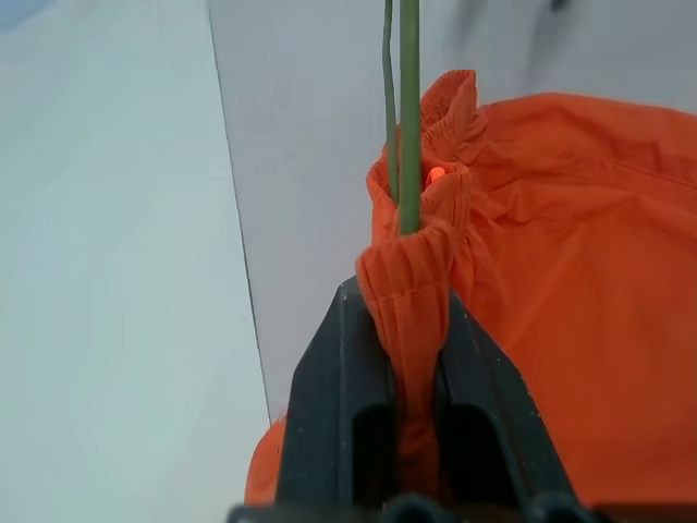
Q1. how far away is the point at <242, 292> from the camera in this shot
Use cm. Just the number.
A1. 32.6

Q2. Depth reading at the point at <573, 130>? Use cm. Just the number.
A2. 20.8

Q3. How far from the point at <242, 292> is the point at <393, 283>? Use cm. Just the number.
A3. 27.8

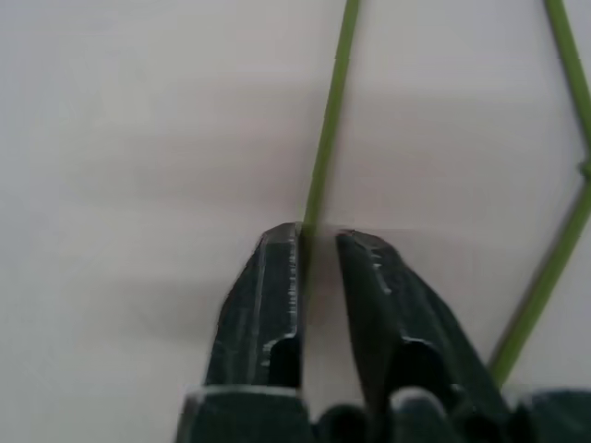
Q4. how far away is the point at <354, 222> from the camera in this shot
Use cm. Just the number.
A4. 10.5

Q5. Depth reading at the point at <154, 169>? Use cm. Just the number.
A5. 11.1

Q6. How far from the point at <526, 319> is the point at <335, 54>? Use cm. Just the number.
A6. 9.3

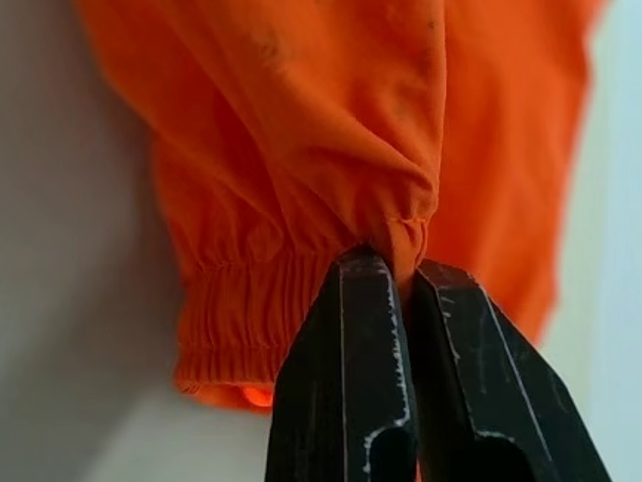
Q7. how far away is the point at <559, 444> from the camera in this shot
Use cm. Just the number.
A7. 5.8

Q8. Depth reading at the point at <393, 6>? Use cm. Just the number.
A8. 9.5

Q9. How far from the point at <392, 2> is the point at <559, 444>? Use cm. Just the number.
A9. 7.1

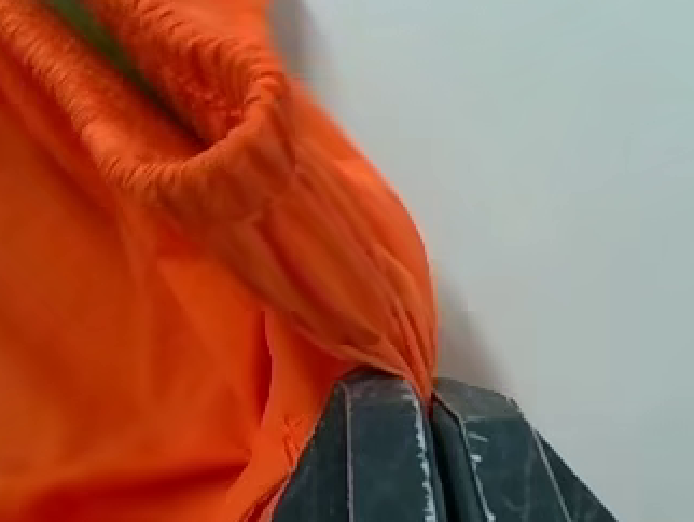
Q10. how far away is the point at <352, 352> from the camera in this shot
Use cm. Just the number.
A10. 8.4

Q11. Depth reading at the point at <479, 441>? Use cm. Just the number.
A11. 7.1

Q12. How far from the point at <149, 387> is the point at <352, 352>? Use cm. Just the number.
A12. 7.2

